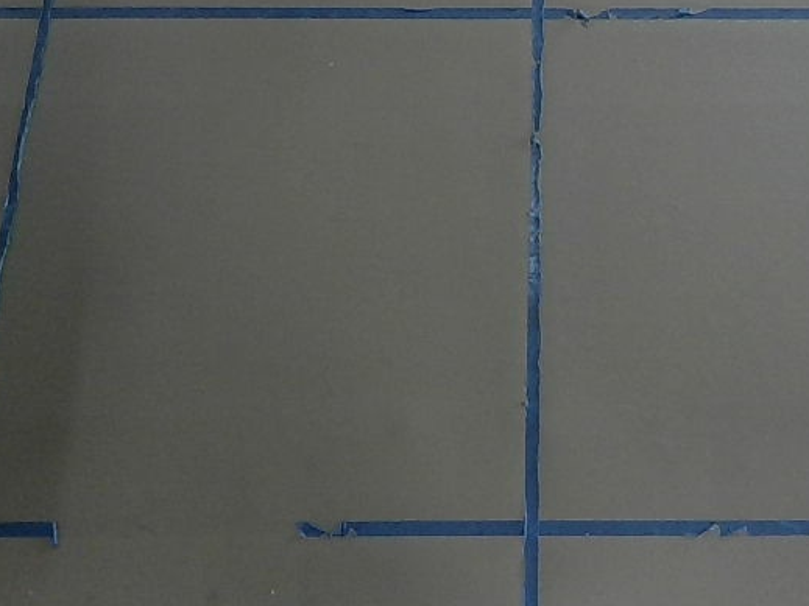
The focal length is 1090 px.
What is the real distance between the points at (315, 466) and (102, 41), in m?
0.39
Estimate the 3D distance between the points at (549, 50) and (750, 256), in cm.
23.1
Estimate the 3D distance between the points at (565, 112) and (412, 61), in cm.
13.2
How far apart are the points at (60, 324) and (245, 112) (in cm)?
20.7
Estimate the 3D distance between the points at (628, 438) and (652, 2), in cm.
35.0
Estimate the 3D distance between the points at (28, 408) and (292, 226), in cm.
22.3
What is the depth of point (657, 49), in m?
0.89
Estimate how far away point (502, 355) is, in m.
0.80
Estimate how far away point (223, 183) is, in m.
0.84
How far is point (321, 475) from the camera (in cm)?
76.6
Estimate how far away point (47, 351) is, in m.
0.79
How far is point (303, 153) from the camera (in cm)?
85.1
